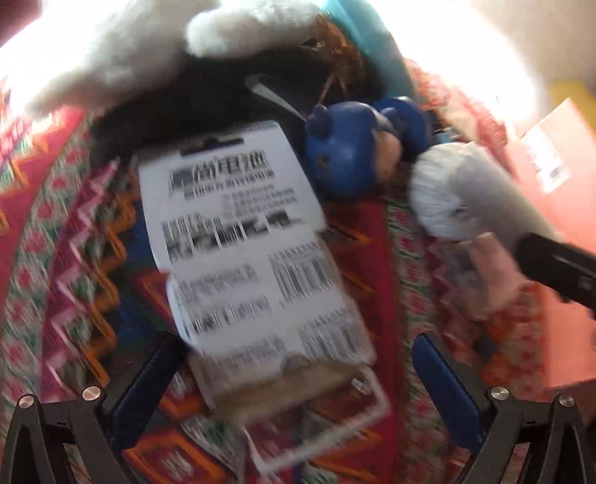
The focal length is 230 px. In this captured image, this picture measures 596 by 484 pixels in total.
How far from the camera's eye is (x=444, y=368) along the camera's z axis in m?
0.07

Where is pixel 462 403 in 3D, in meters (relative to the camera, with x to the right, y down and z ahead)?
(0.052, 0.050, 0.051)

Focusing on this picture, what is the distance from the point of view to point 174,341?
9.0 centimetres

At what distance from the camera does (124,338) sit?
0.09 metres

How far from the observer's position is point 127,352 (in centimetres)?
8.6

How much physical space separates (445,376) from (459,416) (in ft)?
0.06

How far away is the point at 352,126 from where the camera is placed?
0.392 ft

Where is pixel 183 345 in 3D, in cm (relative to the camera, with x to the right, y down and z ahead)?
(-5.4, 4.5, 9.2)

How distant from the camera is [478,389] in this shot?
0.05 meters

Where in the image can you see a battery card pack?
(246, 238)

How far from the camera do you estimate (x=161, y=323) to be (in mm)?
97

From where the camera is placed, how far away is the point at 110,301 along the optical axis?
93 mm
